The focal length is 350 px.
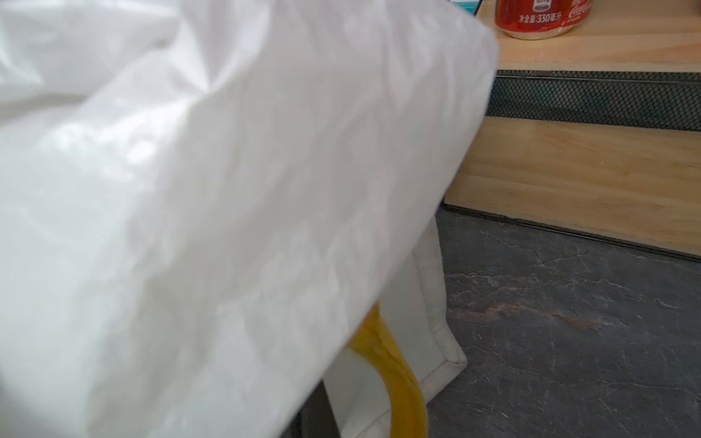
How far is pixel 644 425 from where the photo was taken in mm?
277

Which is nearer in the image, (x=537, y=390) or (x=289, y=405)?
(x=289, y=405)

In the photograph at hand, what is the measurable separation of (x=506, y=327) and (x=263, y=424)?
299 millimetres

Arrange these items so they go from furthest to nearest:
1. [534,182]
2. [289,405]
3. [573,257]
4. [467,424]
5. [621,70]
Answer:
1. [534,182]
2. [573,257]
3. [467,424]
4. [621,70]
5. [289,405]

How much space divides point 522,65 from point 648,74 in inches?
2.85

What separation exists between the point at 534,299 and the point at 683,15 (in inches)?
8.77

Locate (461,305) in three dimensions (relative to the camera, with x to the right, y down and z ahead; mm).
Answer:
(99, 73, 345)

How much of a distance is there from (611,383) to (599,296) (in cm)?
6.8

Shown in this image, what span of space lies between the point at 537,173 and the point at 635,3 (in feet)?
0.53

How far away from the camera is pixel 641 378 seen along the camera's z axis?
0.966 feet

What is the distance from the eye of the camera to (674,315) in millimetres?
319

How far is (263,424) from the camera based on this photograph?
2.84 inches

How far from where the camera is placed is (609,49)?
0.876 feet

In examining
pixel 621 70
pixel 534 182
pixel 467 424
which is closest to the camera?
pixel 621 70

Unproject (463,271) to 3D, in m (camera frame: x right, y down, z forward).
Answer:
(0.108, 0.047, 0.366)

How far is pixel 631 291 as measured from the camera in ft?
1.10

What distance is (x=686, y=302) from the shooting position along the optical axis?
32.4 centimetres

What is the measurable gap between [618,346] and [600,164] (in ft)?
0.60

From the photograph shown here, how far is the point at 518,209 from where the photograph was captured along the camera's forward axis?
1.280ft

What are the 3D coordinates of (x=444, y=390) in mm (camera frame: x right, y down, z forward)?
(72, 128, 302)

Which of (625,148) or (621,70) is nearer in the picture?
(621,70)

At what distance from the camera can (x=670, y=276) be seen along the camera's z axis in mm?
339

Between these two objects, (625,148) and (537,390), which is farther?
(625,148)
